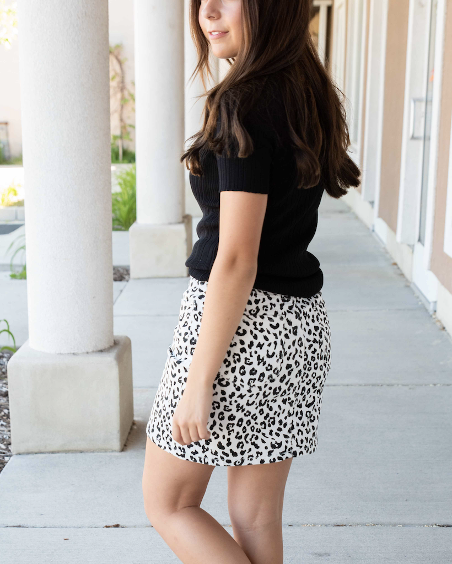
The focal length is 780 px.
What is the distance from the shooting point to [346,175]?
5.65 ft

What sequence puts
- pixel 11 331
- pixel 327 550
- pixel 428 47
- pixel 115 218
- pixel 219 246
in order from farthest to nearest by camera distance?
pixel 115 218, pixel 428 47, pixel 11 331, pixel 327 550, pixel 219 246

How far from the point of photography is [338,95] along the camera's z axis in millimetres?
1741

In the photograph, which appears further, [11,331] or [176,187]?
[176,187]

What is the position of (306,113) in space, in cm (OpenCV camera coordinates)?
(15, -32, 150)

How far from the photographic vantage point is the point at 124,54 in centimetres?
1883

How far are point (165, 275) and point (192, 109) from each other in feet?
9.99

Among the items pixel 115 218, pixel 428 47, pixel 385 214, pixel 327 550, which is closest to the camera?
pixel 327 550

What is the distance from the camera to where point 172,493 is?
1.65m

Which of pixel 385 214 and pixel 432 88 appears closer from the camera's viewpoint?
pixel 432 88

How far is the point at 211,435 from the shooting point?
157 centimetres

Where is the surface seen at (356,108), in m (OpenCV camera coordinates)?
(1.75, -2.33, 10.62)

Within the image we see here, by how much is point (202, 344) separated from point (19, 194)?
34.1 feet

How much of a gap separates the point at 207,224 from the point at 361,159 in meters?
8.15

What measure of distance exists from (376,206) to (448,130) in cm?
309

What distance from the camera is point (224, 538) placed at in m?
1.63

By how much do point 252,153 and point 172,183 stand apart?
5.14m

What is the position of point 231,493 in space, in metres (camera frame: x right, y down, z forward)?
(0.01, 0.47, 1.71)

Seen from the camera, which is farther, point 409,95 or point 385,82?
point 385,82

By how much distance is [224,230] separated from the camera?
1.45 metres

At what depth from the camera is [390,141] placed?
23.6ft

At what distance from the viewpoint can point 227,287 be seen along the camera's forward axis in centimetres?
147

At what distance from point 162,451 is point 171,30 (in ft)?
16.8
